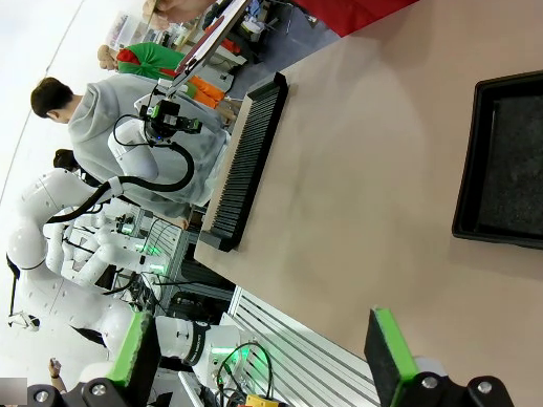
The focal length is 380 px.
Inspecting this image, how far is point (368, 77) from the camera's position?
66.2cm

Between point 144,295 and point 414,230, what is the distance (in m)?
2.035

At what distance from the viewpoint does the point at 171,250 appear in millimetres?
2111

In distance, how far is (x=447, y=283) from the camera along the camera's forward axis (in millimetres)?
393

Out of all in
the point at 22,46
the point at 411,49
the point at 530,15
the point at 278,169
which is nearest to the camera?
the point at 530,15

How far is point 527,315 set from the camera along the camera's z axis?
293 mm

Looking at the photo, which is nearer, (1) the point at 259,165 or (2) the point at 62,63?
(1) the point at 259,165

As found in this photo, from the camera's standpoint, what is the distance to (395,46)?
61.2 centimetres

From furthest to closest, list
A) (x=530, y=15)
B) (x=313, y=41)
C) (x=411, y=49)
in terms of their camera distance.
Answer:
(x=313, y=41), (x=411, y=49), (x=530, y=15)

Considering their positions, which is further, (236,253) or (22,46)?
(22,46)

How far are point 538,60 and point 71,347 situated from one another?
5613 mm

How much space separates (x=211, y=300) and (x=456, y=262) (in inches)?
90.89

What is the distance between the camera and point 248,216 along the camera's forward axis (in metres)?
0.923

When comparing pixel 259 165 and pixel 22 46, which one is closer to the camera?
pixel 259 165

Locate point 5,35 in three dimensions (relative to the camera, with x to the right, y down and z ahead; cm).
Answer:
(-353.9, -231.3, 381.7)

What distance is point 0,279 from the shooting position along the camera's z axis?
13.897 feet

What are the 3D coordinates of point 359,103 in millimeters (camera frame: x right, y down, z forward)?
(162, -184, 666)

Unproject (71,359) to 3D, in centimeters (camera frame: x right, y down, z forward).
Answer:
(-262.4, 206.3, 420.1)

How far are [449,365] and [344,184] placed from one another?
0.354 metres

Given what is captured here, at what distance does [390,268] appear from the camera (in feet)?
1.576

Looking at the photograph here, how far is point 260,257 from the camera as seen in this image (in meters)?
0.807

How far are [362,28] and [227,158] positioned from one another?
59.9 cm

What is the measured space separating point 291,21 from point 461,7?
3720 mm
